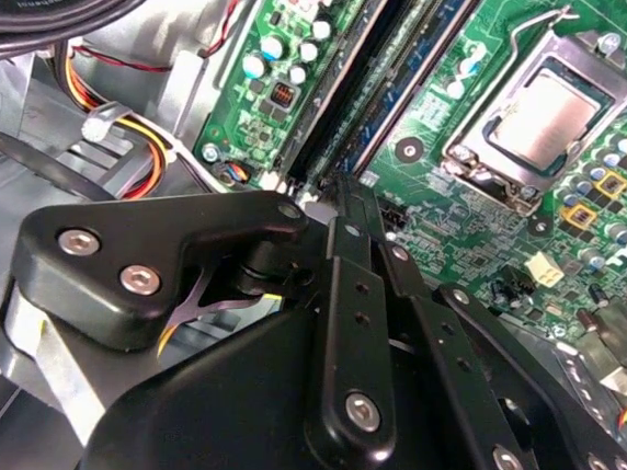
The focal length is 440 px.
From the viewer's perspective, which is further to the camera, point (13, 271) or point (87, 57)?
point (87, 57)

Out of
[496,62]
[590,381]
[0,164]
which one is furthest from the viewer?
[590,381]

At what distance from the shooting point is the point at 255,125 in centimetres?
18.1

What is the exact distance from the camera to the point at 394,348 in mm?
95

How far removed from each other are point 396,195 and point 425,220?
20 mm

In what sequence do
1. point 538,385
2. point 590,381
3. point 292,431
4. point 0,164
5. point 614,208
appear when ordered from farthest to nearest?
point 590,381 → point 614,208 → point 0,164 → point 538,385 → point 292,431

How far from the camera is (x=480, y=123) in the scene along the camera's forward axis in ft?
0.567

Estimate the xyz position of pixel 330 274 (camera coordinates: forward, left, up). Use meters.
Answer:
(0.097, -0.004, -0.009)

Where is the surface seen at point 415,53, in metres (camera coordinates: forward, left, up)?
(0.160, -0.038, 0.068)

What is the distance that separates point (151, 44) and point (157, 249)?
0.434 ft

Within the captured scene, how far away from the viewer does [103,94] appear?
0.190 meters

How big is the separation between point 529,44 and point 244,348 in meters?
0.152

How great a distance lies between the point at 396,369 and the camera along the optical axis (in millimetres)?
89

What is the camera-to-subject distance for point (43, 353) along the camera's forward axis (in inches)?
3.00

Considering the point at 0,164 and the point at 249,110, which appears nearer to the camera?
the point at 0,164

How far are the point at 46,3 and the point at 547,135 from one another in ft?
0.575

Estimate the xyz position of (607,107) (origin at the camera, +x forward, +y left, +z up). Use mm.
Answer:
(167, -115, 50)

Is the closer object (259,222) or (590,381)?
(259,222)

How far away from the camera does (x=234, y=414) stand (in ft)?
0.209

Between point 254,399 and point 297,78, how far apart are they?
0.407 ft

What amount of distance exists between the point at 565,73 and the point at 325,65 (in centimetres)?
9.1

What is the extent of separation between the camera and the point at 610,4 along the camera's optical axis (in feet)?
0.498

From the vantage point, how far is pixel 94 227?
81 mm
